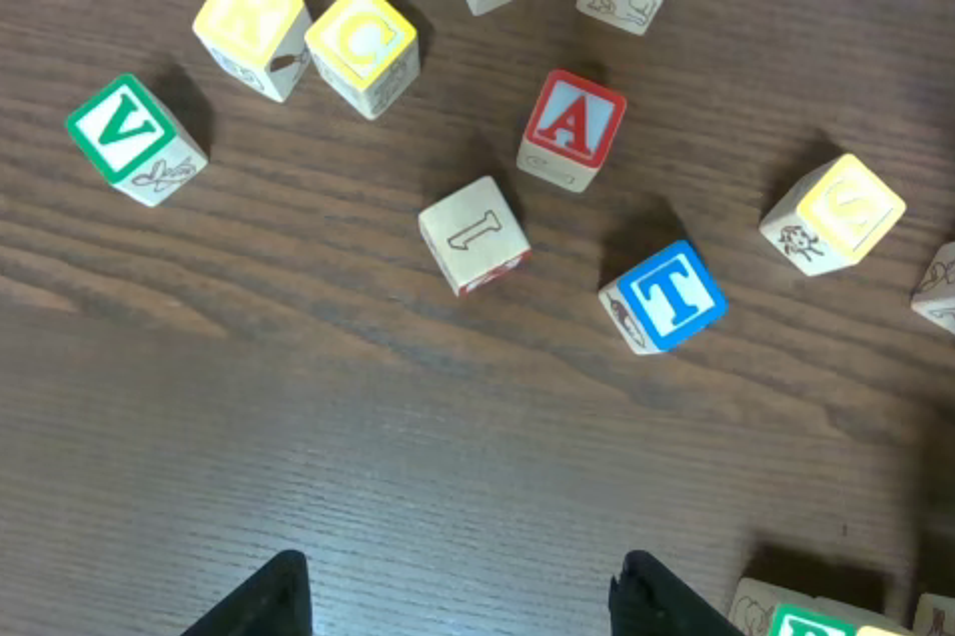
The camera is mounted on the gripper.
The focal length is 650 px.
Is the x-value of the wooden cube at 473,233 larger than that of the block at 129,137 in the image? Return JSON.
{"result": "yes"}
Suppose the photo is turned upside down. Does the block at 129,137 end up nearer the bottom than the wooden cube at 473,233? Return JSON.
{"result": "yes"}
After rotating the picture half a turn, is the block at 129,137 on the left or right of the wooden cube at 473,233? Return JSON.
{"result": "right"}
